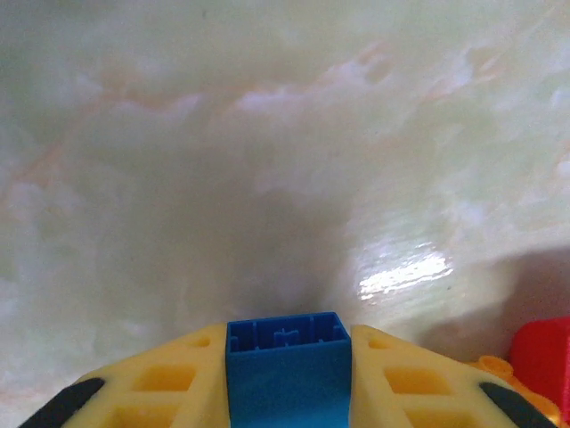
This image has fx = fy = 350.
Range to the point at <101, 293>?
9.8cm
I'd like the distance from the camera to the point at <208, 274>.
10.0cm
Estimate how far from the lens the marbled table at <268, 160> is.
9.5cm
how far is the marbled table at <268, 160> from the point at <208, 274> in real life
3.6cm
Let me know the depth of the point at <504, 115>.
9.8cm
